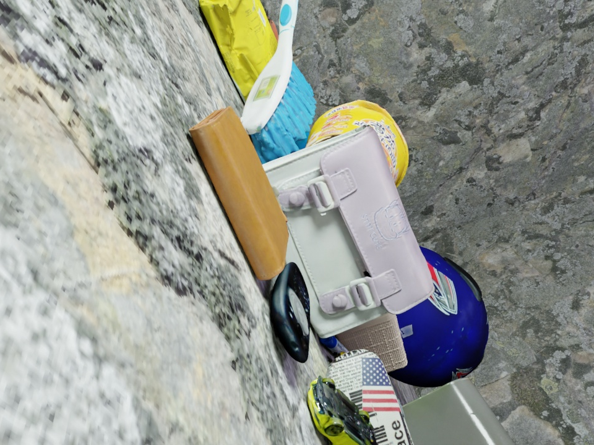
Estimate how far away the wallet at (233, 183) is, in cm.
47.6
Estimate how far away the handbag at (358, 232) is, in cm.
62.0
